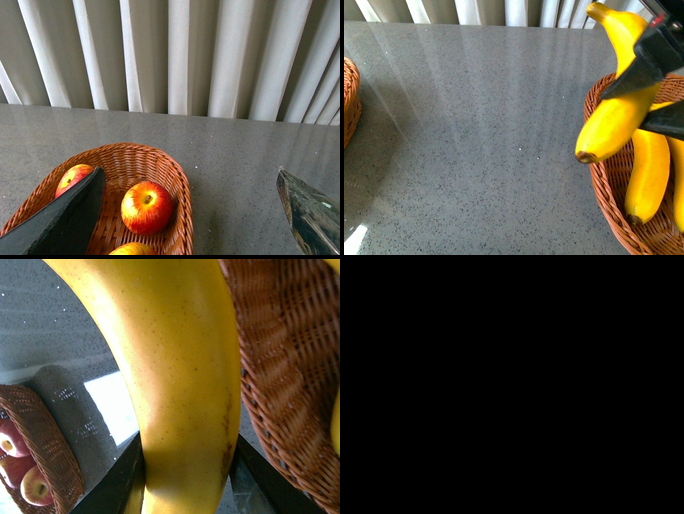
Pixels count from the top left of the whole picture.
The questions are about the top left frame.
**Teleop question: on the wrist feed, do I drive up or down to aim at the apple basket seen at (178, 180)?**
Down, in the image.

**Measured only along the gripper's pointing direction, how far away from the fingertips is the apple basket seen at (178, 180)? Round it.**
That'd be 17 cm.

